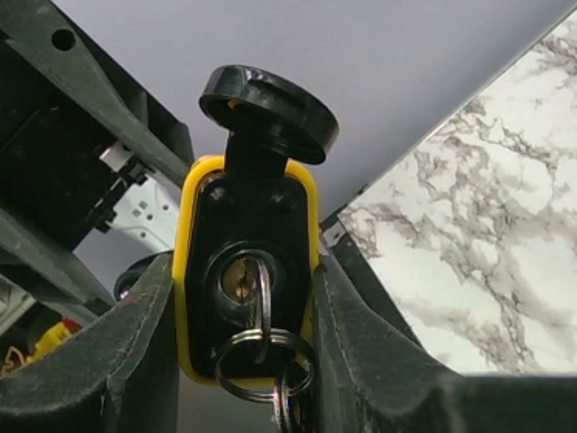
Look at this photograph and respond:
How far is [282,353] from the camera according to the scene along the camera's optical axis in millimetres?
126

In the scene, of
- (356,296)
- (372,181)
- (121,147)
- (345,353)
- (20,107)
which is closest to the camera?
(345,353)

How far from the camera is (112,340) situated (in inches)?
3.67

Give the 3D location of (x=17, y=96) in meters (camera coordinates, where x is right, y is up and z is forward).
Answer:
(-0.104, 0.046, 0.229)

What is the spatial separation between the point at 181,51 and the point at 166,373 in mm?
641

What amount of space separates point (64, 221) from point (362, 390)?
0.666 ft

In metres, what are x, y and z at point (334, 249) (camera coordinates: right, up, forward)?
(0.060, -0.043, 0.800)

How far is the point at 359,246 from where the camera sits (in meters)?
0.769

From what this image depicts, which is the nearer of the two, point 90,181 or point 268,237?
point 268,237

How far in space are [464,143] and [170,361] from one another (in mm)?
688

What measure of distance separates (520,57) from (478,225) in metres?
0.259

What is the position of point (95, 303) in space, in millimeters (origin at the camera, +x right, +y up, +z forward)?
(-60, -27, 189)

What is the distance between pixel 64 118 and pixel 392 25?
606mm

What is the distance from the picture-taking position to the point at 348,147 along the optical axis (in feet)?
2.759

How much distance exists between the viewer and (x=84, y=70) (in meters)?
0.206

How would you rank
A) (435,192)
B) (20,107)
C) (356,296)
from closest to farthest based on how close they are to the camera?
(356,296)
(20,107)
(435,192)

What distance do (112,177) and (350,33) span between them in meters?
0.566

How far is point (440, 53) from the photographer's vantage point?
2.635ft

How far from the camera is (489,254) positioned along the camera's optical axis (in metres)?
0.637

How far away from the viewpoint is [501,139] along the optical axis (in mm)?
717

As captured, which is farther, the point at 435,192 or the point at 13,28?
the point at 435,192

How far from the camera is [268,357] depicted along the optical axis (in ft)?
0.417

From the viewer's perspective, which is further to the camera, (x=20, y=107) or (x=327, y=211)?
(x=327, y=211)
